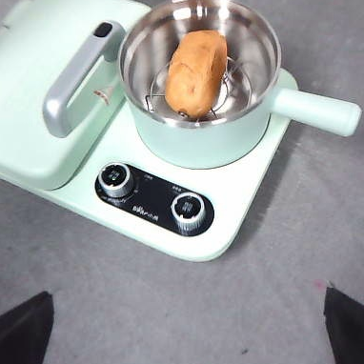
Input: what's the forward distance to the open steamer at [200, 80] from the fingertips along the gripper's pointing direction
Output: Something like 31.7 centimetres.
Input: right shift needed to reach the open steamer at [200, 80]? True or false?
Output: true
